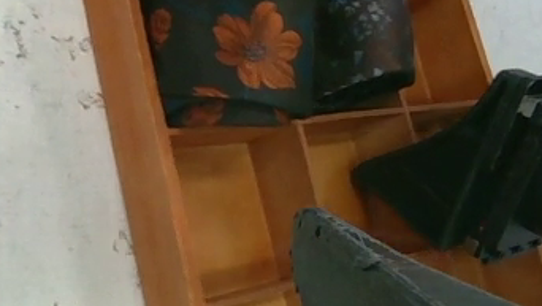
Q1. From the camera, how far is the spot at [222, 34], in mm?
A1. 313 millimetres

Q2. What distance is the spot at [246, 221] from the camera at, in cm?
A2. 40 centimetres

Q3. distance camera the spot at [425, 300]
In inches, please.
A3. 4 inches

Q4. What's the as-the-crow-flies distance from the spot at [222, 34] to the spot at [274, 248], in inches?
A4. 6 inches

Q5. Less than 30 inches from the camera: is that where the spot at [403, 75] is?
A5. yes

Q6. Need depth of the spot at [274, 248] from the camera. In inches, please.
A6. 16 inches

